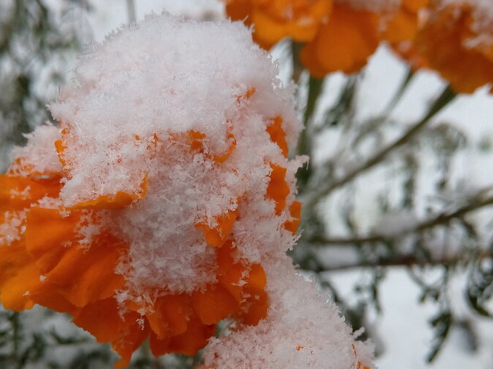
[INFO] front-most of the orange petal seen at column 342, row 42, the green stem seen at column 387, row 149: The orange petal
